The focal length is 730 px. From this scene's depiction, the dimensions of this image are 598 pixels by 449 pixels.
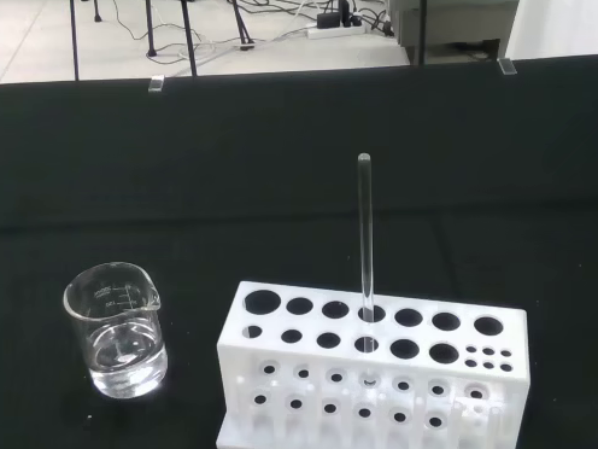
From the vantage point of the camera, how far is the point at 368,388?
0.538 metres

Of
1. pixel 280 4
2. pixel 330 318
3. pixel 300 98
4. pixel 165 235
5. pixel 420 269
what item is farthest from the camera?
pixel 280 4

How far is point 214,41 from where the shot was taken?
2.934 meters

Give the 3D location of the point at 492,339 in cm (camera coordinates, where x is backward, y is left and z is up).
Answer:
(-53.8, -14.2, -8.5)

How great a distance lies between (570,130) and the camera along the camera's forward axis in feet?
2.989

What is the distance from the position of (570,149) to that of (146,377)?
0.566 meters

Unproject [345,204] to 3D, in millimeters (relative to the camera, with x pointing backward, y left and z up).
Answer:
(-817, -52, 22)

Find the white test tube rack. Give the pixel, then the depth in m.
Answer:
[371, 378], 0.532 m

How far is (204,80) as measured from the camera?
105.3 cm

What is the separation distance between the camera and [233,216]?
80.9 cm

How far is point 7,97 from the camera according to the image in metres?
1.036

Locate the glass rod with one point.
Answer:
(367,234)

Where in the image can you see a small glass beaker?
[115,347]

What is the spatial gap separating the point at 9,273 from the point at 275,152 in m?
0.332

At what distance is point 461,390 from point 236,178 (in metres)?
0.428

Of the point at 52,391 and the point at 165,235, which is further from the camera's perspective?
the point at 165,235

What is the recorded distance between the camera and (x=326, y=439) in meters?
0.574

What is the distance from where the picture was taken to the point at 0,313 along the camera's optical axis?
2.329 ft

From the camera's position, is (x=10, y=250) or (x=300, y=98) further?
(x=300, y=98)

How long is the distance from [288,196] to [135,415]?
1.044 ft
